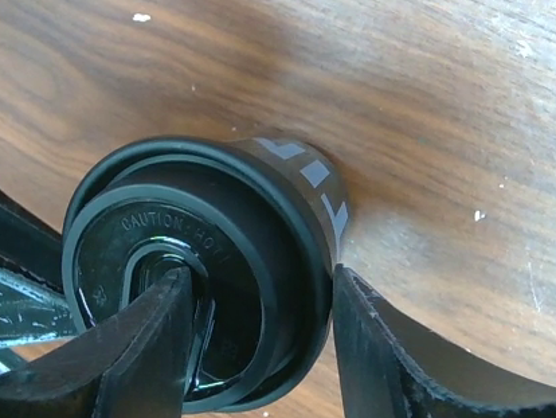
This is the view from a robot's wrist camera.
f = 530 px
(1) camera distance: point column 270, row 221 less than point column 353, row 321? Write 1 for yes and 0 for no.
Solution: 0
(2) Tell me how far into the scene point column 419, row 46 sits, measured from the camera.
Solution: about 8 inches
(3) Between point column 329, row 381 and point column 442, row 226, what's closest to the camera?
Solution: point column 442, row 226
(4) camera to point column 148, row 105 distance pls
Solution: about 10 inches
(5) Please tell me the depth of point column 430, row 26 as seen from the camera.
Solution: about 8 inches
